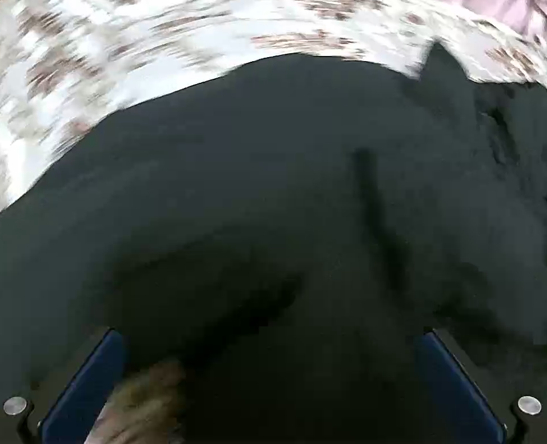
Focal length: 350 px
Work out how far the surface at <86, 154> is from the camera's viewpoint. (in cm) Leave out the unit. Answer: 21.7
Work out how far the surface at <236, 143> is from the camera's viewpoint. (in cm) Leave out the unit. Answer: 21.5
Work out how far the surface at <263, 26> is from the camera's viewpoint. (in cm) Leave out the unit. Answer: 39.7
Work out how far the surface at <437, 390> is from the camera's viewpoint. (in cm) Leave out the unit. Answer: 8.8
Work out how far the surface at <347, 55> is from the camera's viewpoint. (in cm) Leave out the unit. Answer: 37.7
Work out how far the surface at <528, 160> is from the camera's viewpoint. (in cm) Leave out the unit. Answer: 30.5
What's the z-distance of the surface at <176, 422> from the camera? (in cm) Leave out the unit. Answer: 12.6
